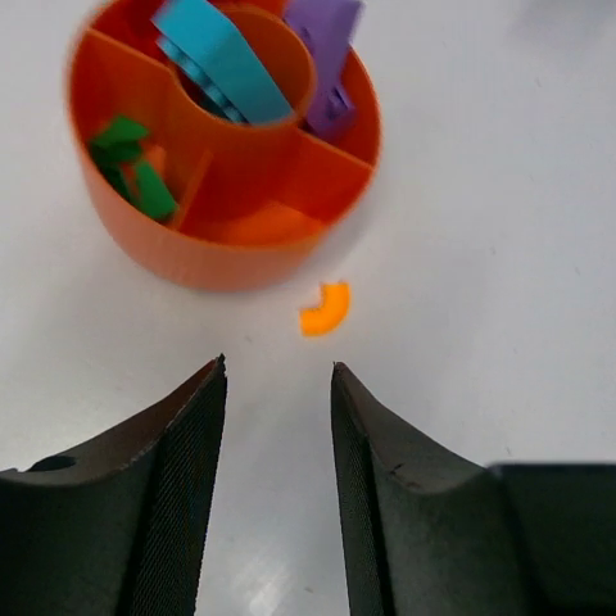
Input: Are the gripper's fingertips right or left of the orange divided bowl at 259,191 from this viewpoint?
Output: Right.
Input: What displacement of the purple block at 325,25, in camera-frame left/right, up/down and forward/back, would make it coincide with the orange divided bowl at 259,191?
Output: 3.3 cm to the left, 7.0 cm down and 3.7 cm forward.
